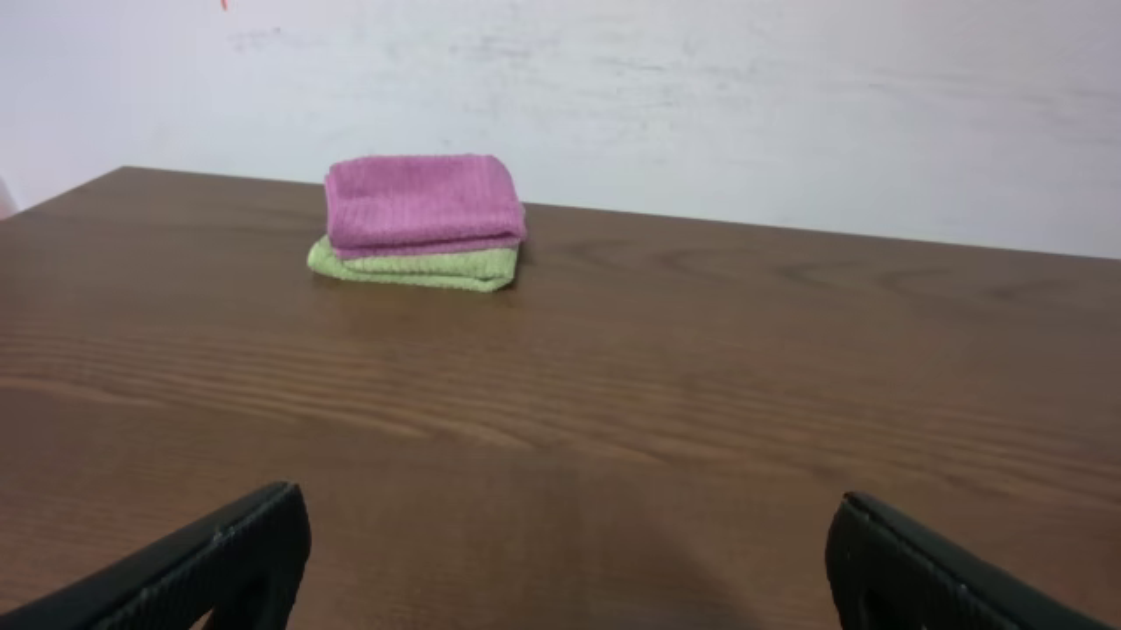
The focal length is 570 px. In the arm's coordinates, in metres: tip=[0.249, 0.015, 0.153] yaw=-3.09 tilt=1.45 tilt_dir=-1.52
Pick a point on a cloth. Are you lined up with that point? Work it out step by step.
Cloth: pixel (414, 203)
Going straight down, the gripper lands: below the image
Error right in the image ≈ -0.118 m
Error up in the image ≈ 0.382 m
Image right, in the arm's axes = (cos(yaw), sin(yaw)) = (cos(-3.09), sin(-3.09)) = (-0.999, -0.052)
Image up, in the arm's axes = (-sin(yaw), cos(yaw)) = (0.052, -0.999)
Move = error right × image right + error up × image up = -0.118 × (-0.999, -0.052) + 0.382 × (0.052, -0.999) = (0.138, -0.375) m
New position = tip + move = (0.249, 0.015) + (0.138, -0.375) = (0.387, -0.360) m
Distance to move = √(0.138² + (-0.375)²) = 0.400 m
Lined up (within 0.02 m)? 0.400 ≥ 0.02, so no
